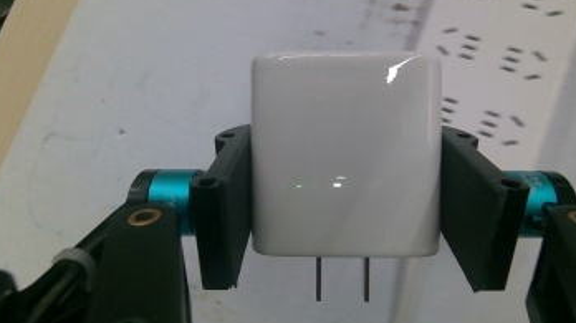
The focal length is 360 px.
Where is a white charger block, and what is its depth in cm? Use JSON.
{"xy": [346, 105], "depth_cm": 9.1}
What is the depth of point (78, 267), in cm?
6.5
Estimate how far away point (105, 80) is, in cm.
29.5
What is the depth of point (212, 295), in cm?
25.2
